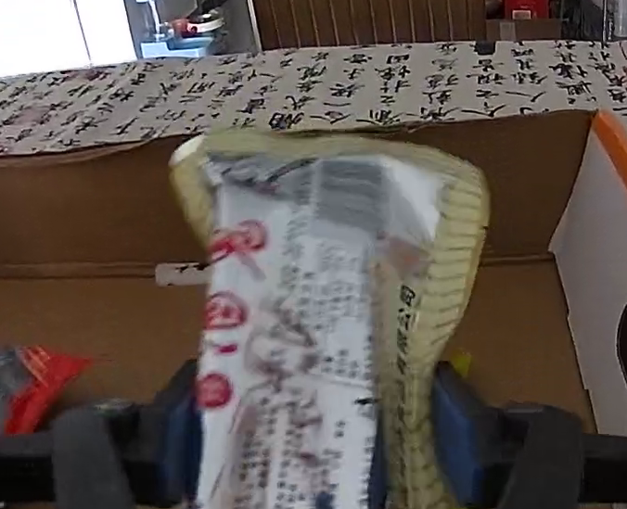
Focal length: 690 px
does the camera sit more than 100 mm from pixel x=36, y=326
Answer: Yep
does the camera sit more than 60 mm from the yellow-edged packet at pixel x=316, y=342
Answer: Yep
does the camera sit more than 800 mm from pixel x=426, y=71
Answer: Nope
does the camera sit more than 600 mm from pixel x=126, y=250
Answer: Nope
